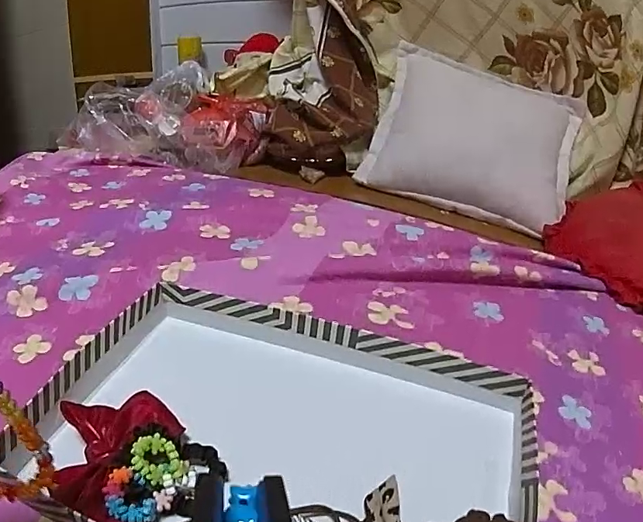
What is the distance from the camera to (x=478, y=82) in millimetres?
927

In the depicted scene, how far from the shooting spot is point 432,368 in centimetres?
35.7

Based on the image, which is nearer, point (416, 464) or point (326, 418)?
point (416, 464)

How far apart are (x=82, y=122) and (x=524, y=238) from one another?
2.870 feet

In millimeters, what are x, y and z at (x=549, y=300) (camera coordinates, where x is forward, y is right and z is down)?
(536, 281, 34)

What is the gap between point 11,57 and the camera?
55.43 inches

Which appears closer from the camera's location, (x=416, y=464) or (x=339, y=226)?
(x=416, y=464)

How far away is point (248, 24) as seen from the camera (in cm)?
112.5

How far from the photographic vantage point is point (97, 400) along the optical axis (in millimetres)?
314

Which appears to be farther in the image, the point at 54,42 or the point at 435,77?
the point at 54,42

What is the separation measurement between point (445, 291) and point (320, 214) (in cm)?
21.6

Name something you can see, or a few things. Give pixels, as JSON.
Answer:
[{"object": "beaded hair tie", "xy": [149, 468]}]

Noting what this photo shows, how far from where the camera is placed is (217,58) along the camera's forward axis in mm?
1189

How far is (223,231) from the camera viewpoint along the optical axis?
59.8 centimetres

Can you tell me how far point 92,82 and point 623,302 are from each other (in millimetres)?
1497

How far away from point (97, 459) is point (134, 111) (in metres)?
0.92

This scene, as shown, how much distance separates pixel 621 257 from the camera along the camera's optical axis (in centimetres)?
61.2

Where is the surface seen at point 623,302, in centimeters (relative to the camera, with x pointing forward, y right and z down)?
(56.0, 42.1, 3.0)
